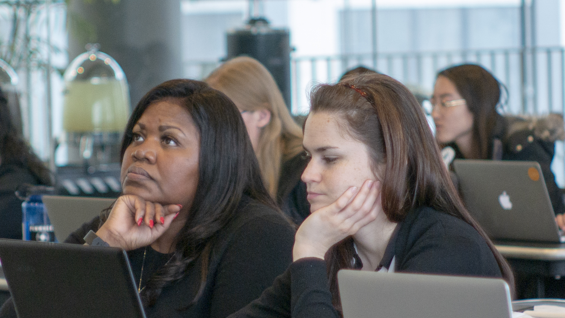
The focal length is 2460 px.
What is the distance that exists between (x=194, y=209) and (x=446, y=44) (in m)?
13.2

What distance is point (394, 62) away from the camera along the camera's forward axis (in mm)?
18312

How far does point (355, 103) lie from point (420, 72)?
45.9ft

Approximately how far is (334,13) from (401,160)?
47.4ft

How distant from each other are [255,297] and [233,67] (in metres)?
3.80

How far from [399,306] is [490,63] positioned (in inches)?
579

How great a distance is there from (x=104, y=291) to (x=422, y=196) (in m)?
0.95

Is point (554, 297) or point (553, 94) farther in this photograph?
point (553, 94)

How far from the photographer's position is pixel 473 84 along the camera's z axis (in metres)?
9.19

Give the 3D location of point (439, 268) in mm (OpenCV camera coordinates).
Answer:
(257, 180, 4035)

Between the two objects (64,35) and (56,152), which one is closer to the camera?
(56,152)

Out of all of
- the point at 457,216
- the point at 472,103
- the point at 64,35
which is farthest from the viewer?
the point at 64,35

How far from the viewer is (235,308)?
15.3ft

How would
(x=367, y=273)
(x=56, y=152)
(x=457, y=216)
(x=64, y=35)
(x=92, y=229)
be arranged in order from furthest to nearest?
(x=64, y=35) → (x=56, y=152) → (x=92, y=229) → (x=457, y=216) → (x=367, y=273)

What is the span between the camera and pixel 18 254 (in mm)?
3661

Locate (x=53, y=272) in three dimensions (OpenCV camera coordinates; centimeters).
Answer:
(-33, 16, 355)

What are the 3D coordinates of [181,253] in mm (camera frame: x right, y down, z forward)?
(-202, 189, 4907)

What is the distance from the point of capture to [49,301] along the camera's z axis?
3.61m

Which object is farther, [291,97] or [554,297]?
[291,97]

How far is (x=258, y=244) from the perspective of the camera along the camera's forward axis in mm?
4804

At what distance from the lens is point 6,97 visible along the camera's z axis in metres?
9.46

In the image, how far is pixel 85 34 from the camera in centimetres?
1589

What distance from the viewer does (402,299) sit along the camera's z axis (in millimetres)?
3031
